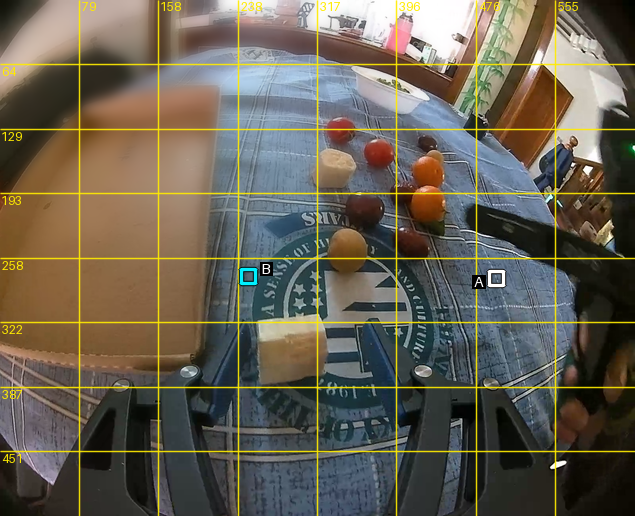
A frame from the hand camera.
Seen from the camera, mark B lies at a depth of 0.145 meters.
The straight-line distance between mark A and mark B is 0.225 meters.
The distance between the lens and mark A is 0.185 meters.
